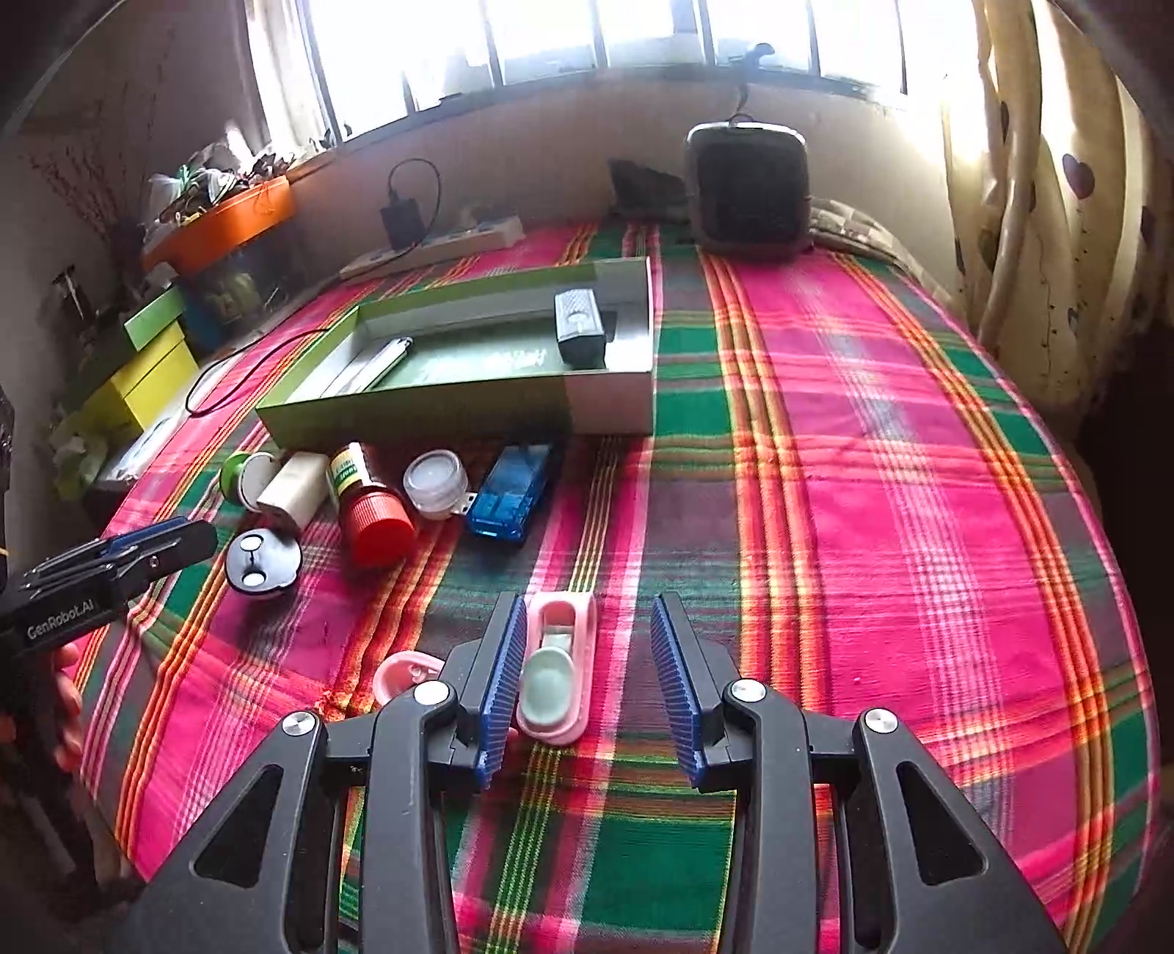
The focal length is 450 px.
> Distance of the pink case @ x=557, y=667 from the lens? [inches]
4.7 inches.
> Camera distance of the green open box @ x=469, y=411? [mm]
211 millimeters.
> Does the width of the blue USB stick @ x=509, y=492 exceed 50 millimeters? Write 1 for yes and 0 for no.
0
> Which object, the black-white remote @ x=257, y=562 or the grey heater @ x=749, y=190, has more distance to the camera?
The grey heater.
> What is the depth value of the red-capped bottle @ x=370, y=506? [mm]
165 millimeters.
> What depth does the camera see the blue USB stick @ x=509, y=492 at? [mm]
178 millimeters.
